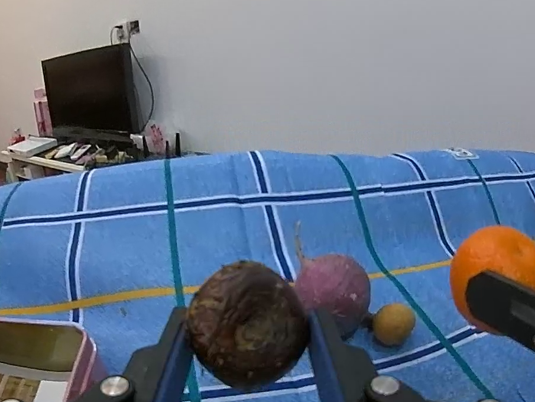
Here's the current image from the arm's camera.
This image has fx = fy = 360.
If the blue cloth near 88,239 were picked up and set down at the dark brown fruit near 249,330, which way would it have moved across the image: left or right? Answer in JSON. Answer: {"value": "right"}
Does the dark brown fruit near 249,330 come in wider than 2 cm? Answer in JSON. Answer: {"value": true}
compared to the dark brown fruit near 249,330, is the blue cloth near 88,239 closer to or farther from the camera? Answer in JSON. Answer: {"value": "farther"}
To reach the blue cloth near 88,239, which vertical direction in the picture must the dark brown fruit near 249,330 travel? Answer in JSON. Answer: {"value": "up"}
